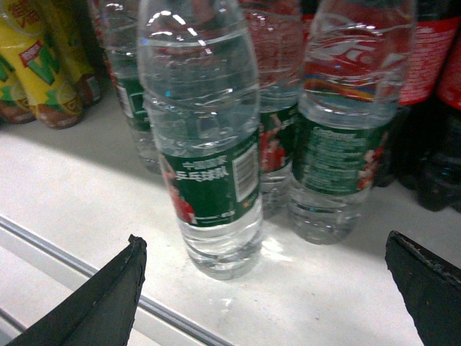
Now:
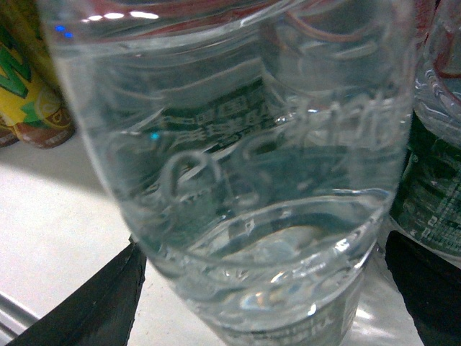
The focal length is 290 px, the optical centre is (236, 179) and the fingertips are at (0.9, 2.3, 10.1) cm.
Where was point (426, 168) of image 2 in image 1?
[304, 137]
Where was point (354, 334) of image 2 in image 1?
[266, 258]
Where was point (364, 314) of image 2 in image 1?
[276, 248]
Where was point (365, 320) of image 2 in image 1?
[275, 251]
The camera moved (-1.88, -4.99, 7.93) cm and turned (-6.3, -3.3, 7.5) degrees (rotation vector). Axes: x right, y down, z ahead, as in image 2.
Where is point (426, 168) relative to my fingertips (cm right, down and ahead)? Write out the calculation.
Match in image 1: (304, 137)
Lens distortion: small
With the camera's turn undone = (304, 137) rotated by (6.3, 3.3, -7.5) degrees = (315, 93)
Parallax in x = 315 - 426 = -111 px
Pixels from centre = 315 - 236 = 79 px
Depth = (focal length * move right - pixels from centre * move ahead) / parallax = (290 * (-1.88) - 79 * 7.93) / (-111) = (-545.2 - 626.47) / (-111) = -1171.67 / (-111) = 10.6 cm
Right of the camera = (x - centre x) * depth / focal length = (426 - 236) * 10.6 / 290 = 6.9 cm
Down from the camera = (y - centre y) * depth / focal length = (168 - 179) * 10.6 / 290 = -0.4 cm
From the fingertips = (right, down, depth) - fingertips = (6.9, -0.4, 10.6) - (0.9, 2.3, 10.1) = (6.0, -2.7, 0.5) cm
Between the fingers? no
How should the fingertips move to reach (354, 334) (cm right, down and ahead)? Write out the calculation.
Match in image 1: (266, 258)
Lens distortion: small
With the camera's turn undone = (266, 258) rotated by (6.3, 3.3, -7.5) degrees = (290, 220)
Parallax in y = 220 - 334 = -114 px
Pixels from centre = 220 - 179 = 41 px
Depth = (focal length * move down - pixels from centre * move ahead) / parallax = (290 * (-4.99) - 41 * 7.93) / (-114) = (-1447.1 - 325.13) / (-114) = -1772.23 / (-114) = 15.5 cm
Right of the camera = (x - centre x) * depth / focal length = (354 - 236) * 15.5 / 290 = 6.3 cm
Down from the camera = (y - centre y) * depth / focal length = (334 - 179) * 15.5 / 290 = 8.3 cm
From the fingertips = (right, down, depth) - fingertips = (6.3, 8.3, 15.5) - (0.9, 2.3, 10.1) = (5.4, 6.0, 5.4) cm
Between the fingers? no
